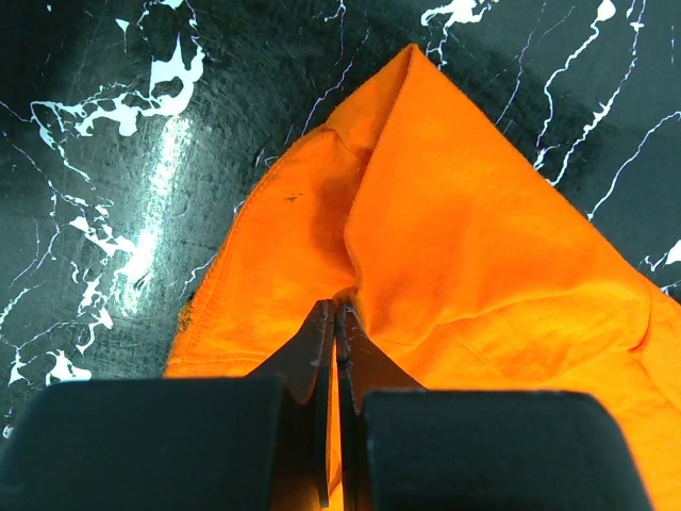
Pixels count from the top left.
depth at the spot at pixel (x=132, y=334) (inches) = 7.2
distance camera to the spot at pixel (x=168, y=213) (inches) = 6.5
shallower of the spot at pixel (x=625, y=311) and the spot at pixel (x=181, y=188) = spot at pixel (x=181, y=188)
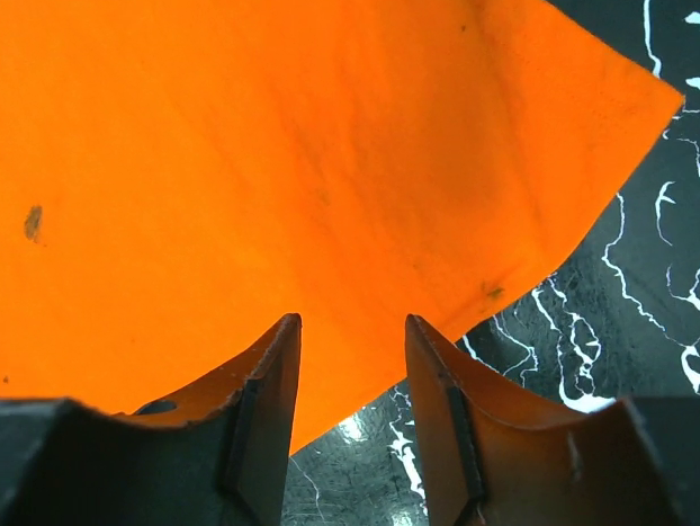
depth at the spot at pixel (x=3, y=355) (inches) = 10.5
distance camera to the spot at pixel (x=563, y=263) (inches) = 7.7
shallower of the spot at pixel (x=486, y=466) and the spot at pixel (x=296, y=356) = spot at pixel (x=486, y=466)
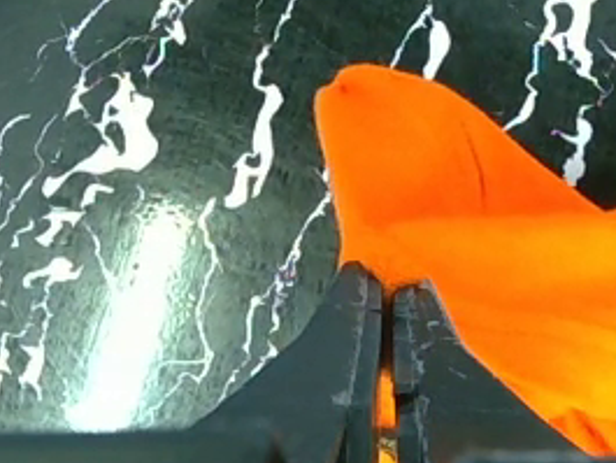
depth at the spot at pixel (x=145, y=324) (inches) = 14.8
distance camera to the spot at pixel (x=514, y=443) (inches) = 3.2
